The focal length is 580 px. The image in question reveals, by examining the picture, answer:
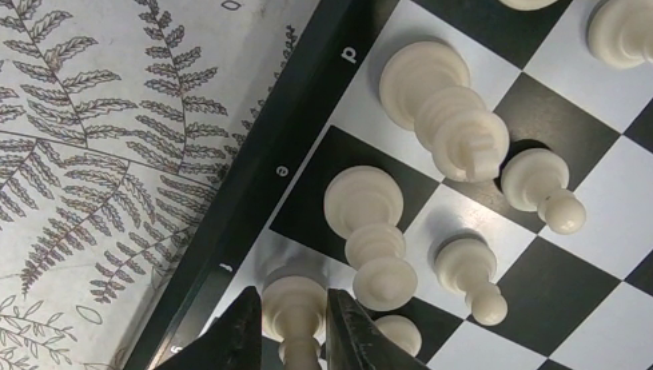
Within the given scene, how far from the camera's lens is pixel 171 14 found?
0.139m

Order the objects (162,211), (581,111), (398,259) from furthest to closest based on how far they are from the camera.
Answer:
(162,211) → (581,111) → (398,259)

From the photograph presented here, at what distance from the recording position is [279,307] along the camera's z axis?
0.475 ft

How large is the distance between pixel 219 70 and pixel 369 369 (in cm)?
8.7

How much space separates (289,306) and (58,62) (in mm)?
83

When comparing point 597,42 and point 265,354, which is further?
point 265,354

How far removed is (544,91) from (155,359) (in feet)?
0.409

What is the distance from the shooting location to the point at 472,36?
13.0 cm

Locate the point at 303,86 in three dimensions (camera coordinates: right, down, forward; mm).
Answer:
(-5, -22, 133)

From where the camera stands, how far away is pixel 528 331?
16.8cm

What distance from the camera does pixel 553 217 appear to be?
5.00 inches

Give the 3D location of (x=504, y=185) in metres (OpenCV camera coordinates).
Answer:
(0.043, 0.000, 0.143)

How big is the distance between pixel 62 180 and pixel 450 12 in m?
0.108

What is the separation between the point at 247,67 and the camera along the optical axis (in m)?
0.146

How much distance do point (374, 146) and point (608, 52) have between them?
0.177 feet

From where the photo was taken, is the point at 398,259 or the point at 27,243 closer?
the point at 398,259

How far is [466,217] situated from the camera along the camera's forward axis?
149mm

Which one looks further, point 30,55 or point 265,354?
point 265,354

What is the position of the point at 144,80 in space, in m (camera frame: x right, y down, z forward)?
(-0.046, -0.026, 0.145)

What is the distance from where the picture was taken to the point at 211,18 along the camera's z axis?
0.141m

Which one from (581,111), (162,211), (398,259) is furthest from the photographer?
(162,211)

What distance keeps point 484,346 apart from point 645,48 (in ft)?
0.299

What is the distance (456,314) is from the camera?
16.3 centimetres
